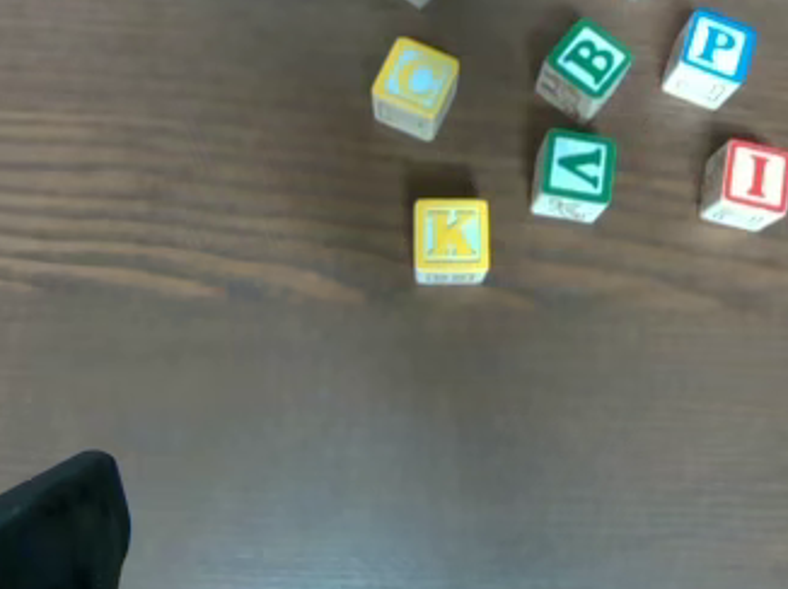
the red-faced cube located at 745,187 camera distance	13.4 inches
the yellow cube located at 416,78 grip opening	1.3 inches
